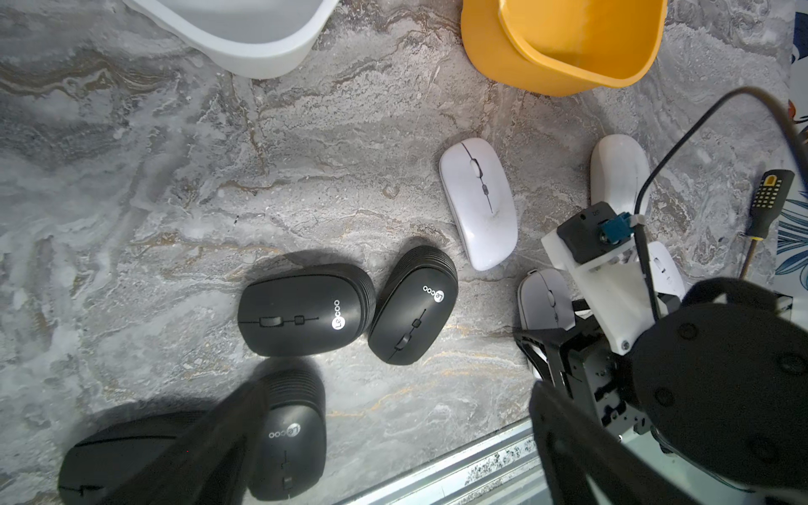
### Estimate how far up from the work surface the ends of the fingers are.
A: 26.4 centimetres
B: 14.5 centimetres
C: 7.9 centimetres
B

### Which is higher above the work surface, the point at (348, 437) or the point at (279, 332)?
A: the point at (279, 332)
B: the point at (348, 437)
A

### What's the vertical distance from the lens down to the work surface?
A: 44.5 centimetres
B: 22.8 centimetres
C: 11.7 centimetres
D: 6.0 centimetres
B

